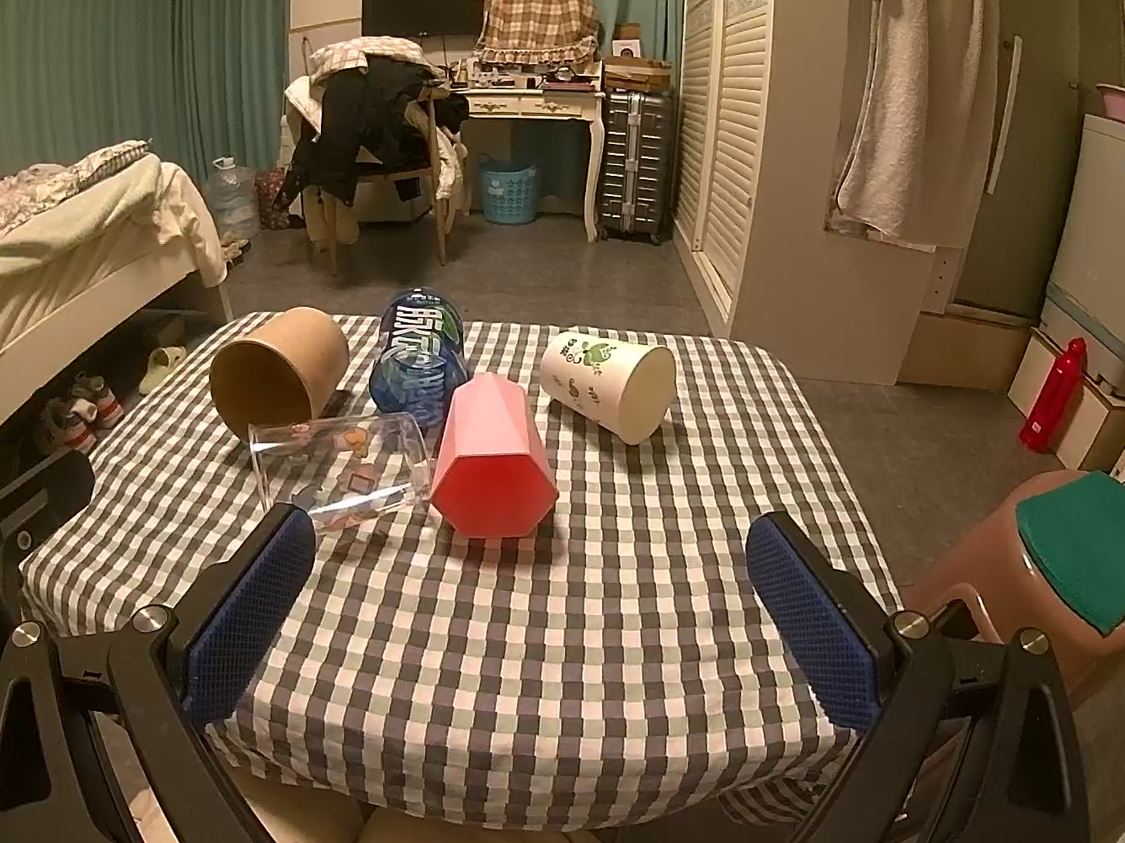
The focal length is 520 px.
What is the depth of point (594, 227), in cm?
242.2
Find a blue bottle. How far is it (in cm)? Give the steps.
Location: (418, 370)
Opposite edges: (380, 351), (467, 368)
Apparent size = √((467 - 380)² + (368 - 351)²) = 89 px
Actual size ≈ 6.2 cm
Depth = focal length · actual size / apparent size = 520 · 6.2 / 89 = 36.2 cm
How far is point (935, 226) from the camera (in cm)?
108.2
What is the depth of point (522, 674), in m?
0.21
